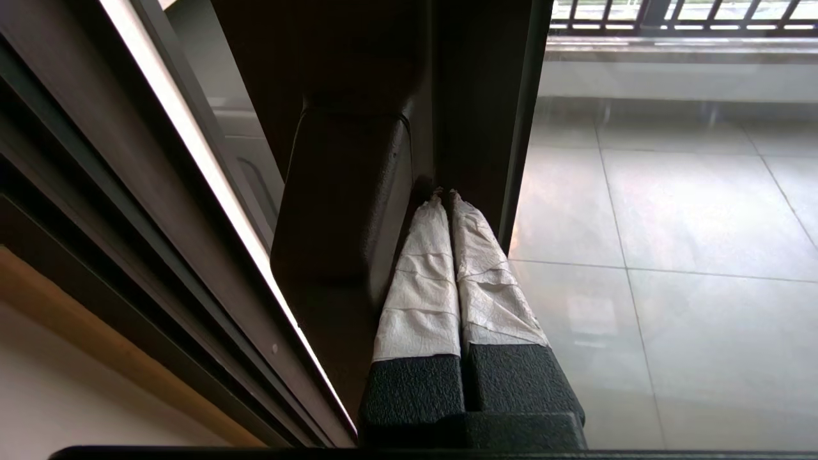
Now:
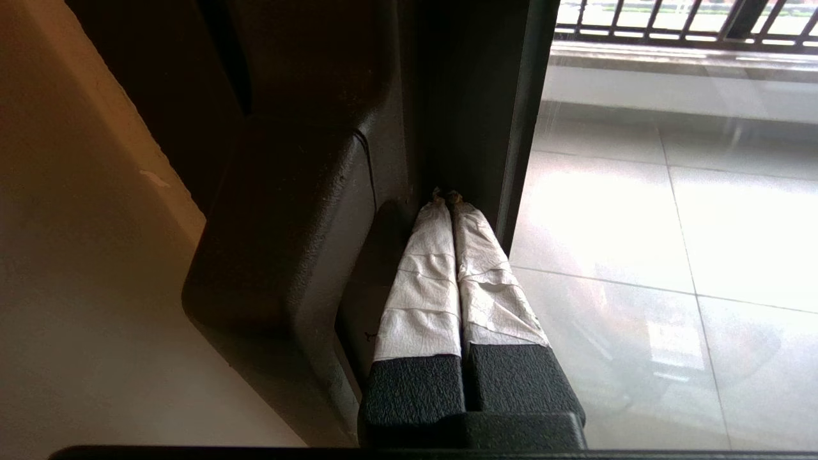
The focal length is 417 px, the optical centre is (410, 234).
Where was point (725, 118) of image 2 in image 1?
[649, 100]
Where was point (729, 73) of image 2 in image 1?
[647, 58]
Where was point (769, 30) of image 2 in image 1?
[679, 17]
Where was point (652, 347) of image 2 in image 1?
[584, 320]
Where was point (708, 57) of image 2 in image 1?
[629, 44]
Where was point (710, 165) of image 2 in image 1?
[638, 146]
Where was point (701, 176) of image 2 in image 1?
[629, 156]
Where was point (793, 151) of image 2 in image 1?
[711, 127]
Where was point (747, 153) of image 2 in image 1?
[671, 132]
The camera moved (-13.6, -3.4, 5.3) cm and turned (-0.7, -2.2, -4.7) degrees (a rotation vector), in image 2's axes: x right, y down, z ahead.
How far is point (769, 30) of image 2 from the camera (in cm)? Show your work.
Match in image 1: (679, 17)
Lens distortion: small
With the camera's turn undone = (679, 17) rotated by (0.7, 2.2, 4.7) degrees = (722, 29)
Shift in x = 722 - 769 = -47 px
Pixels from centre = 722 - 410 = 312 px
Depth = (focal length * move right - pixels from centre * move ahead) / shift = (417 * (-13.6) - 312 * 5.3) / (-47) = (-5671.2 - 1653.6) / (-47) = -7324.8 / (-47) = 155.8 cm
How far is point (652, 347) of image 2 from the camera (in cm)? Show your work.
Match in image 1: (584, 320)
Lens distortion: small
With the camera's turn undone = (584, 320) rotated by (0.7, 2.2, 4.7) degrees = (595, 331)
Shift in x = 595 - 652 = -57 px
Pixels from centre = 595 - 410 = 185 px
Depth = (focal length * move right - pixels from centre * move ahead) / shift = (417 * (-13.6) - 185 * 5.3) / (-57) = (-5671.2 - 980.5) / (-57) = -6651.7 / (-57) = 116.7 cm
